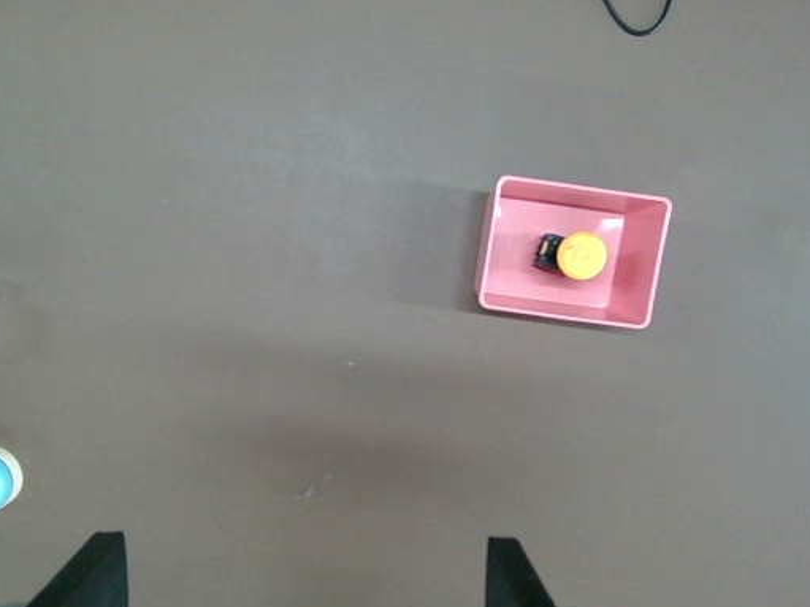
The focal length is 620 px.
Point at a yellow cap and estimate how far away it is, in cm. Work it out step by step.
Location: (582, 251)
Opposite edges: (557, 255), (606, 255)
Size in the image = 606 - 557 = 49 px
Real size ≈ 4.1 cm
Depth = focal length × real size / size in the image = 620 × 4.1 / 49 = 51.9 cm
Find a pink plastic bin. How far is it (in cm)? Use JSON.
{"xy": [530, 208], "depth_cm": 56.6}
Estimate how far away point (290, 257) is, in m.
0.575
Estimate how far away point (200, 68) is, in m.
0.553
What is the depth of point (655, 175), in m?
0.562
